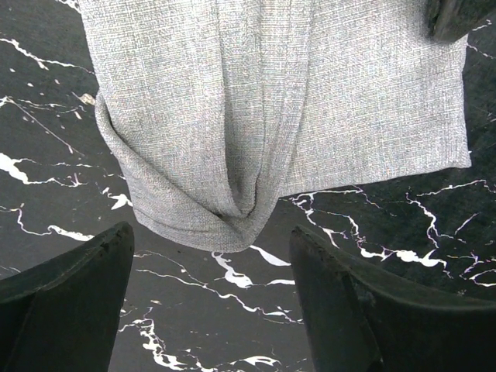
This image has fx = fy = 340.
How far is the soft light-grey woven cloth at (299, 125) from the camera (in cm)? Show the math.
True size ~ 17.4 cm
Opposite edges: (98, 125), (464, 125)
Apparent size = 464 - 98 = 366 px
Distance from the camera = focal length * true size / apparent size = 340 * 17.4 / 366 = 16.2 cm
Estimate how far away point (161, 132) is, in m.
0.165
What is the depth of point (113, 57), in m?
0.147
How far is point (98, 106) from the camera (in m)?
0.162
